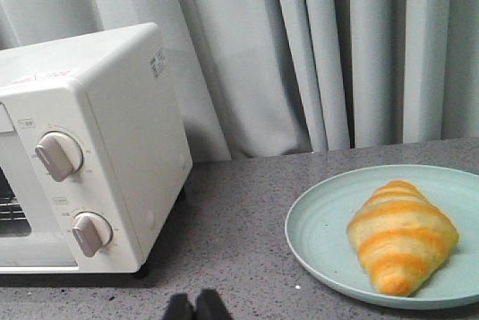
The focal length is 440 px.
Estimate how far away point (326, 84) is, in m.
0.536
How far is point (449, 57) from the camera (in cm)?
52.7
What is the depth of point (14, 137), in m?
0.358
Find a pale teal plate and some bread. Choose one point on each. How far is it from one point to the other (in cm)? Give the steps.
Pale teal plate: at (319, 217), depth: about 45.0 cm
Bread: at (402, 237), depth: about 34.3 cm
Gap across the image: about 3.7 cm
Depth gap = 45.0 - 34.3 = 10.7 cm
Distance = sqrt(gap across the image^2 + depth gap^2) = sqrt(3.7^2 + 10.7^2) = 11.3 cm
